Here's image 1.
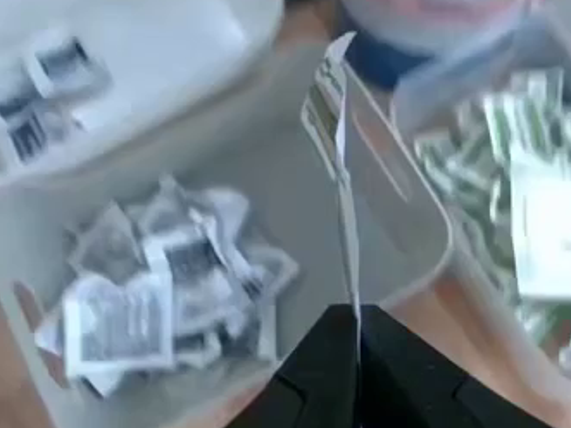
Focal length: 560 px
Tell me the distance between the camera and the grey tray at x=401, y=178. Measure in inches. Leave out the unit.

11.1

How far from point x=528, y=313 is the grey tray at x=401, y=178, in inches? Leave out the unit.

3.8

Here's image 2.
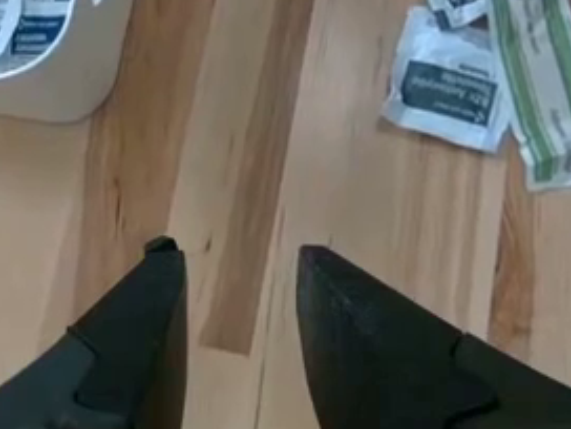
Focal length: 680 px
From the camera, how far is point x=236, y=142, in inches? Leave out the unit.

11.5

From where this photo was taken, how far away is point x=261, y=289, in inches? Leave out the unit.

11.1

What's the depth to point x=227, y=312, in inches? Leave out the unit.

11.0

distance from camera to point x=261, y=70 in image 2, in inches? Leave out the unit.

11.7

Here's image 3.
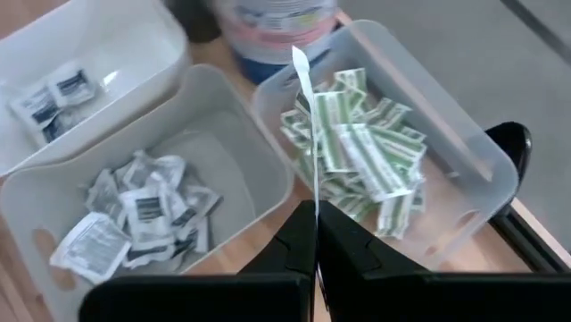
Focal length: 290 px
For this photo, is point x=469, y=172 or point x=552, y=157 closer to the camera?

point x=469, y=172

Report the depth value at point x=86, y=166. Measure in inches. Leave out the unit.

10.2

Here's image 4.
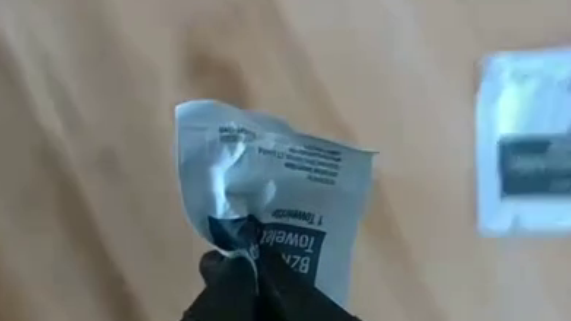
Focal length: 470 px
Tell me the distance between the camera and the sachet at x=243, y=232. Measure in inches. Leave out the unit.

4.1

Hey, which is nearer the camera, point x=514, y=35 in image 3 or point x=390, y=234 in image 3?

point x=390, y=234 in image 3

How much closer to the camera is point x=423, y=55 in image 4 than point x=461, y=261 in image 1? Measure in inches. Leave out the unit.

6.0

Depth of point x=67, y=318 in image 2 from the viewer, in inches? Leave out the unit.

11.1

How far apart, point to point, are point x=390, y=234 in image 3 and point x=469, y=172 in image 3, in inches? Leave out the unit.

3.7

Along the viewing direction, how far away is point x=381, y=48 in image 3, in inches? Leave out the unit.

10.4

